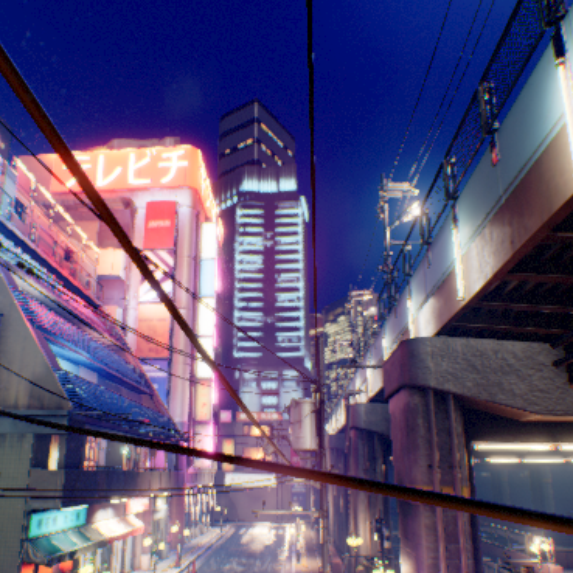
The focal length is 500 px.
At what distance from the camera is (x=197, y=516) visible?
130 feet

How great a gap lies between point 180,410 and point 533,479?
5902 cm

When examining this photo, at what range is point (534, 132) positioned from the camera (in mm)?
8913

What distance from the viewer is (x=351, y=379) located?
34.5 metres

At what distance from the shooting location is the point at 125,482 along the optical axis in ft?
65.7

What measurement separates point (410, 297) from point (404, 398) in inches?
152

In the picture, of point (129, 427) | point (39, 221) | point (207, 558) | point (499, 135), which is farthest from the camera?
point (207, 558)

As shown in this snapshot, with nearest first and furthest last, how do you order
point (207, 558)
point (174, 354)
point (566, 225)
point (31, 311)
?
point (566, 225) → point (31, 311) → point (207, 558) → point (174, 354)

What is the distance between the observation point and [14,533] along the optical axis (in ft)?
45.9

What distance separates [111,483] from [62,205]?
28741mm

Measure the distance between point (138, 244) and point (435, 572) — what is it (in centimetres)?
3459

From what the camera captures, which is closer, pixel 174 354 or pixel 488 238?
pixel 488 238

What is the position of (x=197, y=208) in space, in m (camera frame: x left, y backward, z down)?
(7.95, -44.12, -6.57)

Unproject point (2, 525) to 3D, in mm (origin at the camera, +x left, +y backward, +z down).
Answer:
(8950, -14068, 7523)

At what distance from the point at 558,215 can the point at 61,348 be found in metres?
18.0

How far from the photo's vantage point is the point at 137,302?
39.5 meters

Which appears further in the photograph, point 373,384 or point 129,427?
point 373,384

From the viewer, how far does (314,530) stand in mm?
45690

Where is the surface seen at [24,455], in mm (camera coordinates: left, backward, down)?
(8536, -14847, 5502)

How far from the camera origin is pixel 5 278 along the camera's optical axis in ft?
56.6

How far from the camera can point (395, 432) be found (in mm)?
16097

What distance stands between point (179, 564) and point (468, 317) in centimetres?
2253

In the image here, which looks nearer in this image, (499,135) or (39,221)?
(499,135)
